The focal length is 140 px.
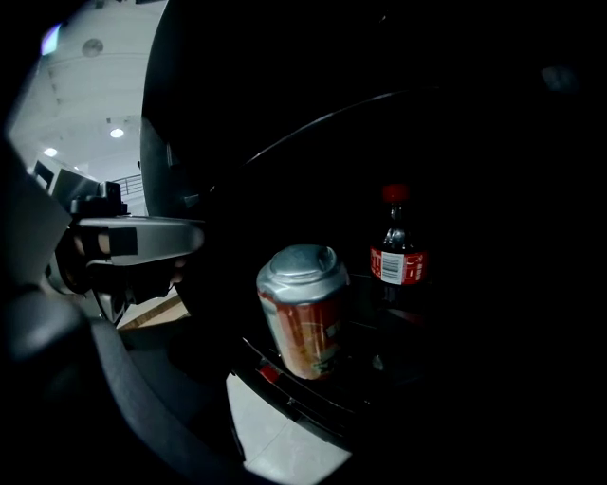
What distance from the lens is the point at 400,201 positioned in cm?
11.7

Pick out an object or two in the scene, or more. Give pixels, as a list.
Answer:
- can (300, 289)
- shelf (318, 405)
